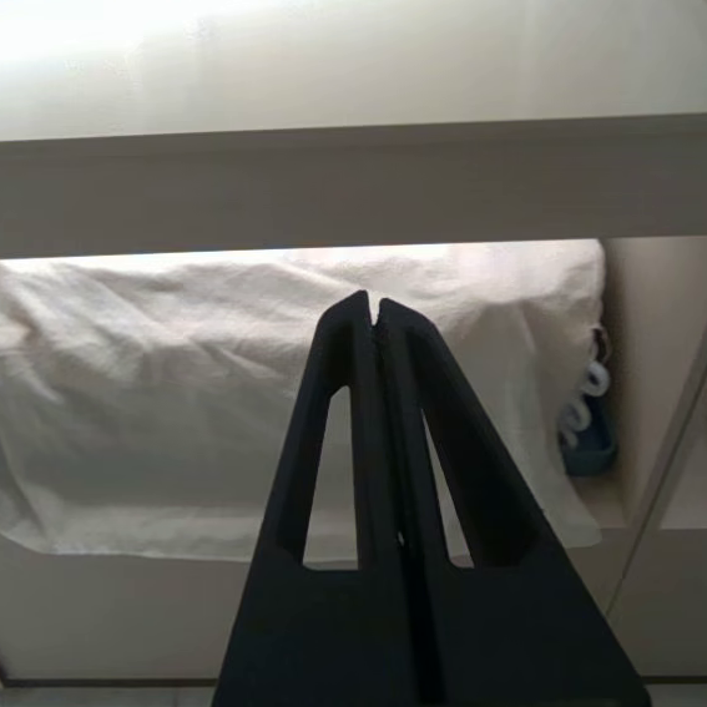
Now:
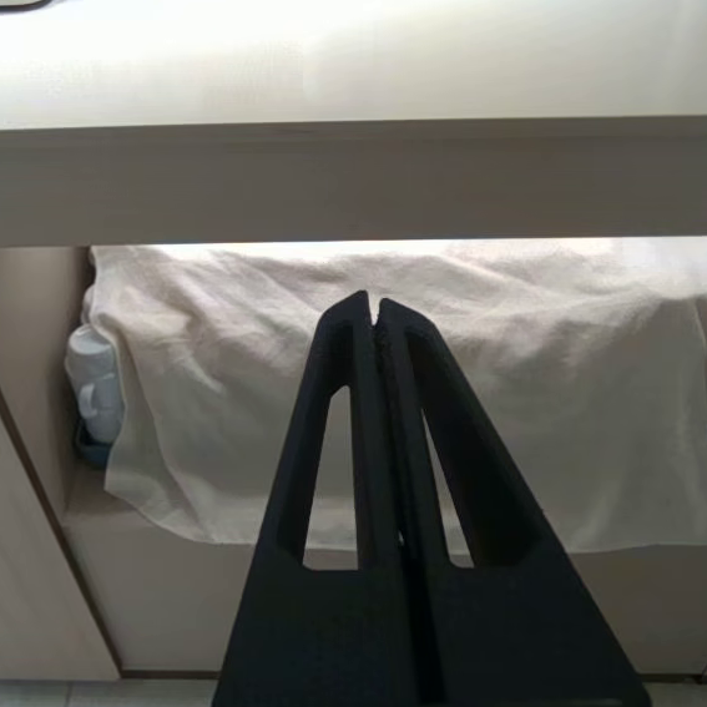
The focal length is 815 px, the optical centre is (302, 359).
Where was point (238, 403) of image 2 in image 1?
[79, 413]
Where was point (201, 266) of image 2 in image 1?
[40, 278]
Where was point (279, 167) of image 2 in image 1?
[24, 185]
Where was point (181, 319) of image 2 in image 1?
[20, 332]
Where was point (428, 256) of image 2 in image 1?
[264, 264]
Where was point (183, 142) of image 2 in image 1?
out of view
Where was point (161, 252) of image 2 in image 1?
[1, 266]
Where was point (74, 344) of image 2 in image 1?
out of view
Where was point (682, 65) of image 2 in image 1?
[433, 73]
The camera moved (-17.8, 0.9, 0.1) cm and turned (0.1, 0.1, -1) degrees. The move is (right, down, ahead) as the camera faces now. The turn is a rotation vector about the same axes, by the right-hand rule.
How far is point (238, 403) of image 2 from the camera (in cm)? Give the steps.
In image 1: (79, 413)
Lens distortion: small
Corrected for the turn = (79, 413) rotated by (-0.1, -0.1, 1) degrees = (77, 411)
Parallax in x = 77 − 238 = -161 px
Pixels from centre = 77 − 302 = -225 px
Depth = (focal length × move right − pixels from centre × move ahead) ÷ parallax = (815 × (-17.8) − (-225) × 0.1) ÷ (-161) = (-14507 − (-22.5)) ÷ (-161) = -14484.5 ÷ (-161) = 90.0 cm
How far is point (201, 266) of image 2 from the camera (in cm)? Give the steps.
In image 1: (40, 278)
Lens distortion: small
Corrected for the turn = (40, 278) rotated by (-0.1, -0.1, 1) degrees = (40, 275)
Parallax in x = 40 − 201 = -161 px
Pixels from centre = 40 − 302 = -262 px
Depth = (focal length × move right − pixels from centre × move ahead) ÷ parallax = (815 × (-17.8) − (-262) × 0.1) ÷ (-161) = (-14507 − (-26.2)) ÷ (-161) = -14480.8 ÷ (-161) = 89.9 cm
